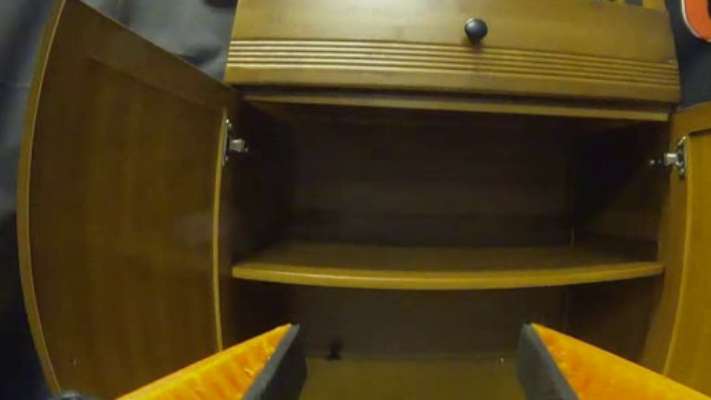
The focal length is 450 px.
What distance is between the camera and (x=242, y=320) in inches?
20.37

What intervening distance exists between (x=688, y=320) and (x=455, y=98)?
39.4 centimetres

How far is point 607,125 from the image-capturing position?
50.5 cm

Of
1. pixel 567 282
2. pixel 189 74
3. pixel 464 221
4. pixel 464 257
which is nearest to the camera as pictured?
pixel 189 74

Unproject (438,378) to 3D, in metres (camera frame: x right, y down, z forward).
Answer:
(0.136, 0.374, 0.732)

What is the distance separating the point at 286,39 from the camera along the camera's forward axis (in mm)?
434

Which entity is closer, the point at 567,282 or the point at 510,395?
the point at 567,282

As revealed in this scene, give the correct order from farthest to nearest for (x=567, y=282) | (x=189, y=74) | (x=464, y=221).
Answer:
(x=464, y=221), (x=567, y=282), (x=189, y=74)

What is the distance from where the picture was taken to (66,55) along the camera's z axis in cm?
20.1

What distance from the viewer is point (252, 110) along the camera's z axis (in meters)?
0.52

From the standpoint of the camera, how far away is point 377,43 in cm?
42.8

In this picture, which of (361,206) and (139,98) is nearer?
(139,98)

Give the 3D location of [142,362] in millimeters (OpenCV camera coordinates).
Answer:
(-166, 147, 292)

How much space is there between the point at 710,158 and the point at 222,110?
0.52m

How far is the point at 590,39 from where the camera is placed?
0.41 metres

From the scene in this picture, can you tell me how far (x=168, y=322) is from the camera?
342mm

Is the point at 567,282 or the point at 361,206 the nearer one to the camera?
the point at 567,282

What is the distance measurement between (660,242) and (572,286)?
320 mm

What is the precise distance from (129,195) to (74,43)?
0.13 meters

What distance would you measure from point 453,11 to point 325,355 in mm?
726

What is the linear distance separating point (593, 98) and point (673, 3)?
0.71m

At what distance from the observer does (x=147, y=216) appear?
1.036 ft

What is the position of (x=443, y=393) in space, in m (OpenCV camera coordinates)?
(0.134, 0.376, 0.666)
